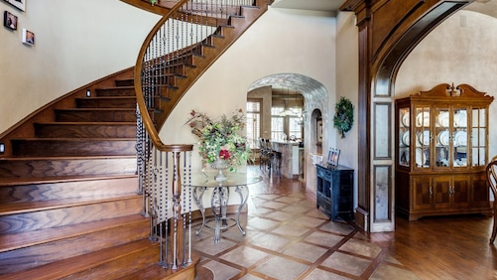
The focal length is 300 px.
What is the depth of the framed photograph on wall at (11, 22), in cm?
325.3
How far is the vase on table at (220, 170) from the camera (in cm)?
406.2
